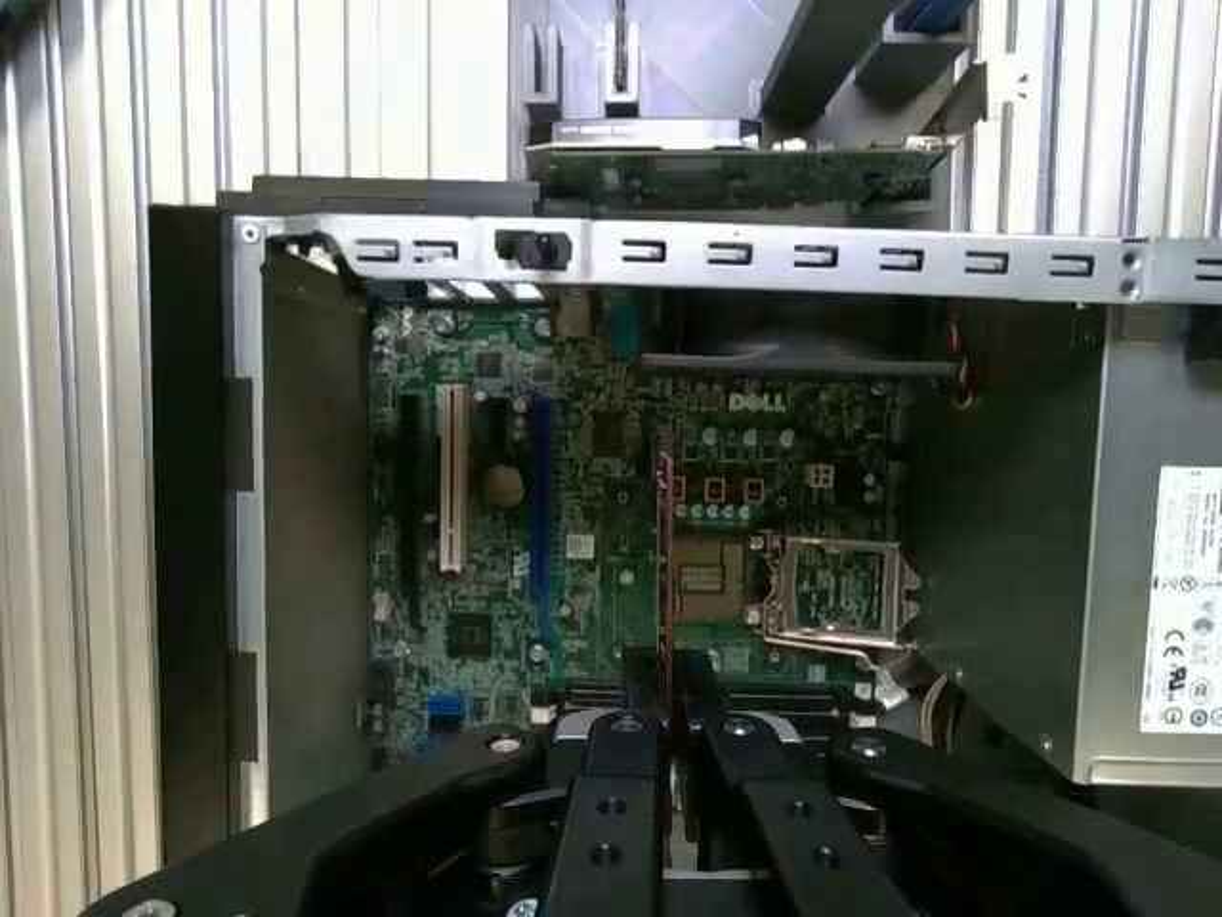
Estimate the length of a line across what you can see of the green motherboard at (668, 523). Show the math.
Real size ≈ 24.8 cm
Opposite edges: (372, 527), (892, 521)
Size in pixels = √((892 - 372)² + (527 - 521)²) = 520 px
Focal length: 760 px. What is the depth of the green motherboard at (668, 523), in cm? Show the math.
Distance from the camera = focal length × real size / size in pixels = 760 × 24.8 / 520 = 36.2 cm
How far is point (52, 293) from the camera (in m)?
0.363
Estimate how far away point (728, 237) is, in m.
0.193
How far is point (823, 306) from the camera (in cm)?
21.1
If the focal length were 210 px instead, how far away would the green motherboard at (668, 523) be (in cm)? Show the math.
Distance from the camera = focal length × real size / size in pixels = 210 × 24.8 / 520 = 10.0 cm
